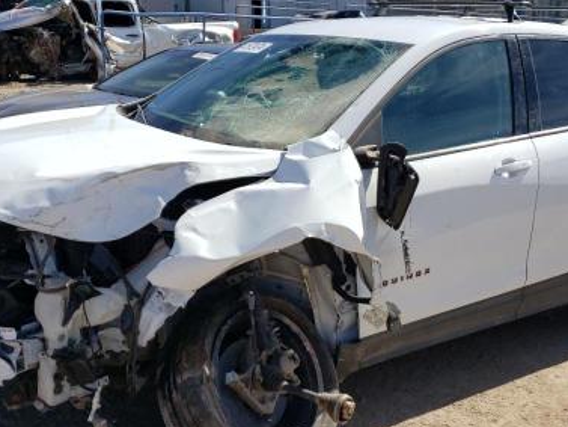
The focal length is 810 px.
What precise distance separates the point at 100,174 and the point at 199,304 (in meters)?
0.63

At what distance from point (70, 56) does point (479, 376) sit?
15.9 m

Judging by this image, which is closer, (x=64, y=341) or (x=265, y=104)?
(x=64, y=341)

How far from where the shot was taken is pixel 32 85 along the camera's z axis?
1812cm

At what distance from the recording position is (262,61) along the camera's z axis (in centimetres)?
426

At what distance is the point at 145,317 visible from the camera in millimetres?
2948

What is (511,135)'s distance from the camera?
4103 mm

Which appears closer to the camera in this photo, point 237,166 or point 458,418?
point 237,166

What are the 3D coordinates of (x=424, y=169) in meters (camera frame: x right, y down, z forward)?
(0.64, -0.20, 3.68)

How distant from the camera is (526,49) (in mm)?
4274

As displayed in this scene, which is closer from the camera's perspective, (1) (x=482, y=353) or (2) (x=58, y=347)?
(2) (x=58, y=347)

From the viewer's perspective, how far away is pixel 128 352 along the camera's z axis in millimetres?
3028

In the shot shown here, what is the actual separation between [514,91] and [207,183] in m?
1.86

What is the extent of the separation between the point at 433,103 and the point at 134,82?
18.9 feet

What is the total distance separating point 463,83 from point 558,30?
0.91 m

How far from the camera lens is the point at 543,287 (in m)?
4.32

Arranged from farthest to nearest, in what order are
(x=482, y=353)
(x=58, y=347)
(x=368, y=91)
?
(x=482, y=353), (x=368, y=91), (x=58, y=347)

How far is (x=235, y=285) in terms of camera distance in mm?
3246

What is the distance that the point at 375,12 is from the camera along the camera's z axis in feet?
20.3

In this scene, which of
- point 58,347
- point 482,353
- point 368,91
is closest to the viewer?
point 58,347

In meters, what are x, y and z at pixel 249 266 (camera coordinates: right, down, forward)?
(-0.14, 0.22, 3.31)

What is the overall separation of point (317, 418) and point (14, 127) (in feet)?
6.58

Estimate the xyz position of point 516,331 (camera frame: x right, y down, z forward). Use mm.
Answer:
(1502, 759, 5111)
